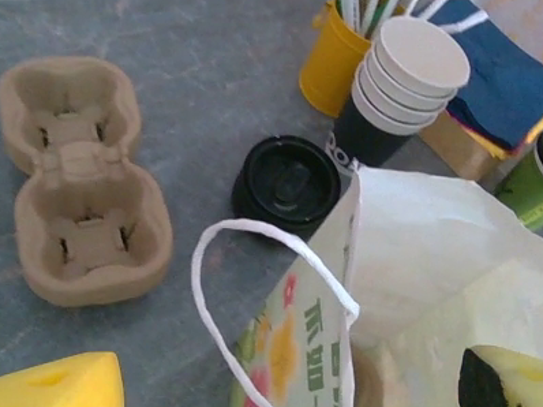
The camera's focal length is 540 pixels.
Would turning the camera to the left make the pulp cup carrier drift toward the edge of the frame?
No
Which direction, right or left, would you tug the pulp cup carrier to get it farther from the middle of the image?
Left
